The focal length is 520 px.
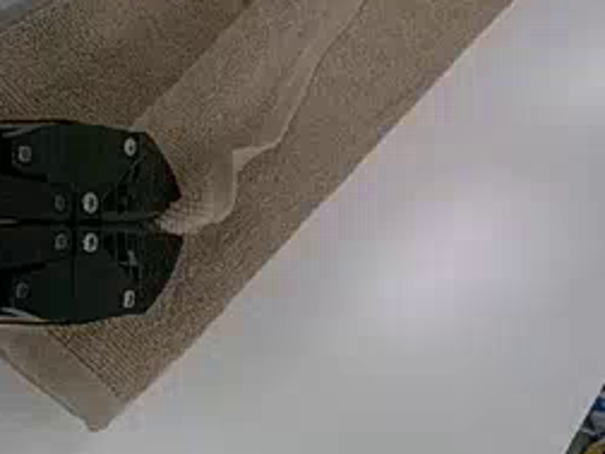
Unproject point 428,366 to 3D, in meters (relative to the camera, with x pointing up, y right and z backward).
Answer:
(-0.101, 0.092, -0.371)

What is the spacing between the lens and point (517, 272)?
1.385ft

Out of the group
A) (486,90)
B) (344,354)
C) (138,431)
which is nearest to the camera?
(138,431)

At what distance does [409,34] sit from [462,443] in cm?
30.5

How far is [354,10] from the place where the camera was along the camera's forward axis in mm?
310

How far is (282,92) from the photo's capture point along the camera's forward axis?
0.924 ft

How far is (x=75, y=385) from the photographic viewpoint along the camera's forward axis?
234 mm

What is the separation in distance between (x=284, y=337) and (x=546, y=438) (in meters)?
0.309

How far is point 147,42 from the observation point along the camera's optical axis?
0.252 metres

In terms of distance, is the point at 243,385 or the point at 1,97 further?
the point at 243,385

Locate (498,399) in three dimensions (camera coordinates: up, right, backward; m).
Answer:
(-0.143, 0.161, -0.416)

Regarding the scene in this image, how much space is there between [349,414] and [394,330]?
62 mm

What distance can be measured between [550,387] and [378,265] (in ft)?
0.809

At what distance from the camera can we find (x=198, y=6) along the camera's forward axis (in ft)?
0.870

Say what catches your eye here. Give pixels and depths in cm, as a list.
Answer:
- towel [368, 87]: 31.7 cm

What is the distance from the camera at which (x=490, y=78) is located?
1.276ft

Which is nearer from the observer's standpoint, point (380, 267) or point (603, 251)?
point (380, 267)

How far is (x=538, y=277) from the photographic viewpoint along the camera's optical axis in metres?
0.438
